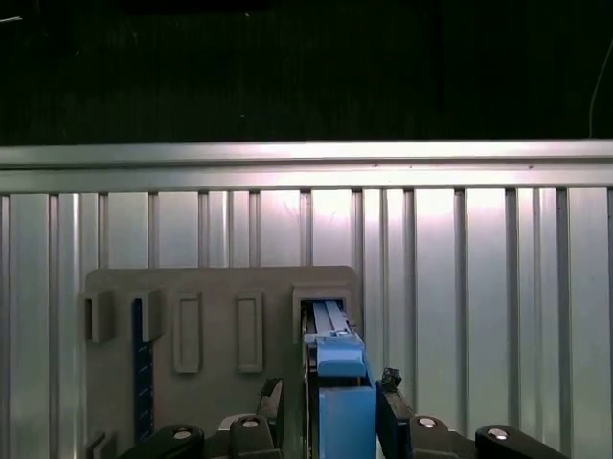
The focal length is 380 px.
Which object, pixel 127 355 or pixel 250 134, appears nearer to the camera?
pixel 127 355

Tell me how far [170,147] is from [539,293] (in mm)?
306

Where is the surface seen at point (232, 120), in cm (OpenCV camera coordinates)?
(-21.3, -32.3, 108.3)

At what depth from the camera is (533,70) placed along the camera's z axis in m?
1.068

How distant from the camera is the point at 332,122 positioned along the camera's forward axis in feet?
3.521

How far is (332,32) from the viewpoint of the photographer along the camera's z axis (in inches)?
42.36

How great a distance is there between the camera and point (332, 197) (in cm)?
29.1

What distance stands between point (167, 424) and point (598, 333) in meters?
0.337

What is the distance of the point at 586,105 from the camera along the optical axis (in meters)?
1.070

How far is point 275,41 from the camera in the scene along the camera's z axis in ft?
3.545

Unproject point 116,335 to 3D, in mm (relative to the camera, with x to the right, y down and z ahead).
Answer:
(-143, 76, 282)

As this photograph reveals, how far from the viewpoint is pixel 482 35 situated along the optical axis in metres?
1.069

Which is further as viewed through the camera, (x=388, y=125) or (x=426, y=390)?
(x=388, y=125)

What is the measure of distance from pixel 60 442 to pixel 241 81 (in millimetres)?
993

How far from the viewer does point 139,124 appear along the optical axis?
1.092 meters

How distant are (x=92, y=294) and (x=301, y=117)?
0.905m

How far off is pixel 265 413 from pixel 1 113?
138.2 centimetres

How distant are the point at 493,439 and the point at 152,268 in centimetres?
25.0

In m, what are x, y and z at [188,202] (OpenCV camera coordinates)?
(-0.091, -0.024, 0.291)

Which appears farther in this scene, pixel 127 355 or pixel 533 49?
pixel 533 49

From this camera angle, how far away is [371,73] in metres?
1.071
